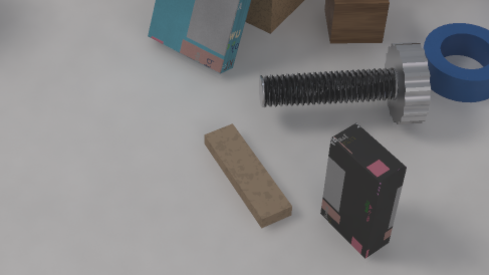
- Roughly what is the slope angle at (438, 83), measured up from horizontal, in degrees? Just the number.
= 90
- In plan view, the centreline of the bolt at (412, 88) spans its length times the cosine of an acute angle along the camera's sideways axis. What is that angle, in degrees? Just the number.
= 6
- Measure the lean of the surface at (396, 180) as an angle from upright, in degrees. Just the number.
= 1
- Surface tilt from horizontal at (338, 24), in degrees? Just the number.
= 90
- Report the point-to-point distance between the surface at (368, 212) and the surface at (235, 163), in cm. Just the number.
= 9.0
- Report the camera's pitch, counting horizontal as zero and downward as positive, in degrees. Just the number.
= 49
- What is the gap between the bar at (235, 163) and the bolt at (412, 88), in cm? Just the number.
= 1.9
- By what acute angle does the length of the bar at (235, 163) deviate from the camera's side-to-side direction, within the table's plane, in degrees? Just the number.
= 61
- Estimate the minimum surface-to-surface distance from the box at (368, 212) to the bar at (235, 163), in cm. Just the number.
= 1.6
